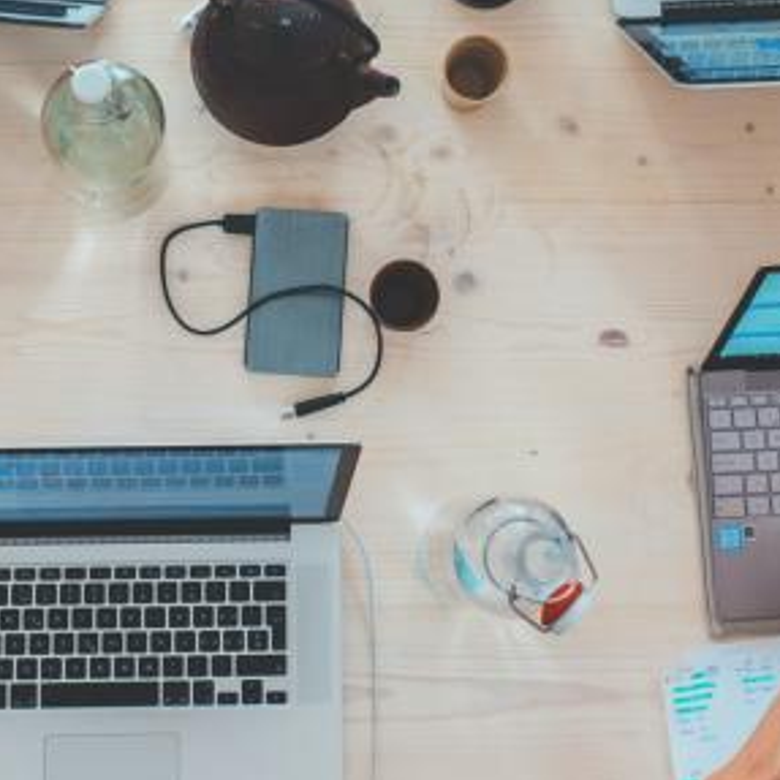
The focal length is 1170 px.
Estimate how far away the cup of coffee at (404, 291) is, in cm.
105.0
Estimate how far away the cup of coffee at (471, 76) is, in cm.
106.7
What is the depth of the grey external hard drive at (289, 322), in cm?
104.3
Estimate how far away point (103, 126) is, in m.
1.009
